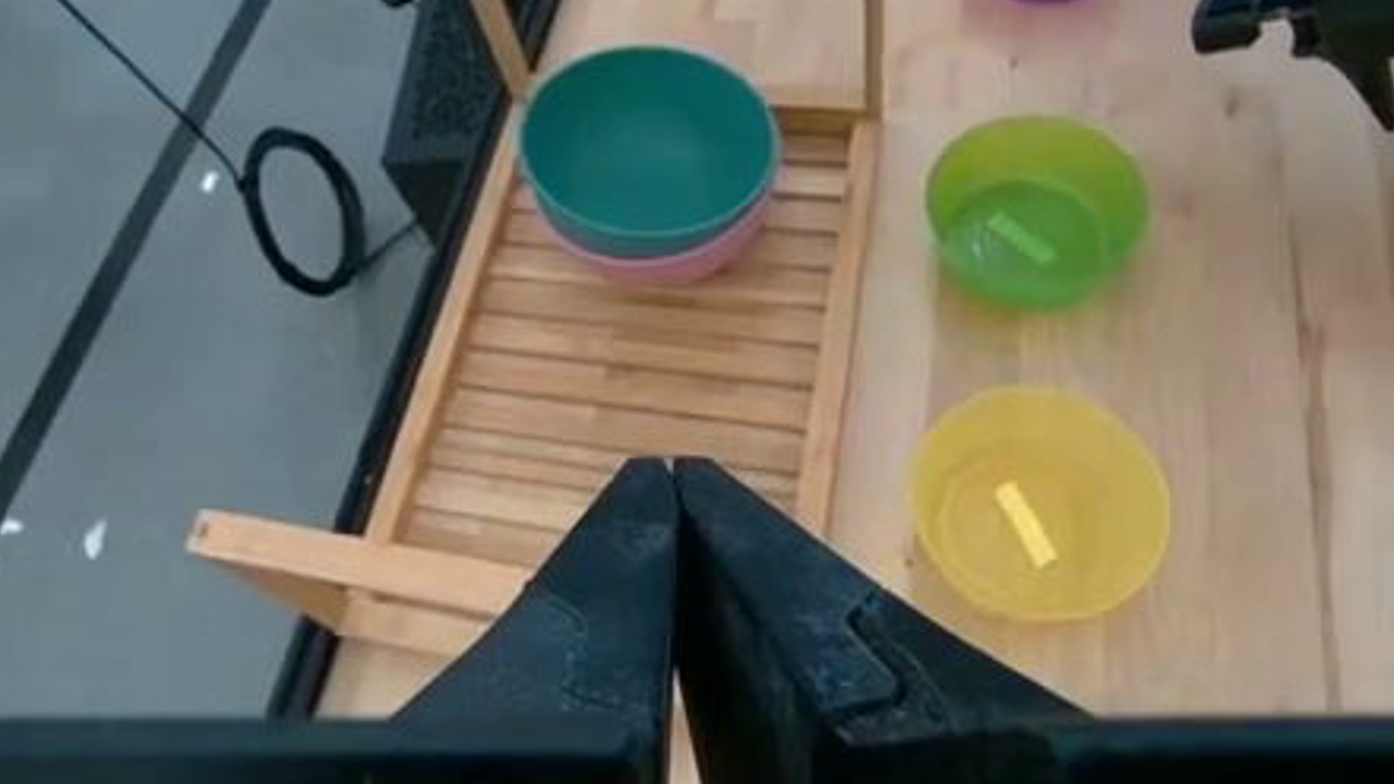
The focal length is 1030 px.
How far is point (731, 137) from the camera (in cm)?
60.5
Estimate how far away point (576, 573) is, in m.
0.075
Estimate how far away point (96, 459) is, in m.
1.735
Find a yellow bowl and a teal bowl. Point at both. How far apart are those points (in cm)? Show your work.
Yellow bowl: at (1041, 494), depth ≈ 53.6 cm
Teal bowl: at (646, 150), depth ≈ 62.5 cm
Gap in the image plane ≈ 28.2 cm
Depth gap = 62.5 − 53.6 = 8.9 cm
Distance = √(gap in the image plane² + depth gap²) = √(28.2² + 8.9²) = 29.6 cm
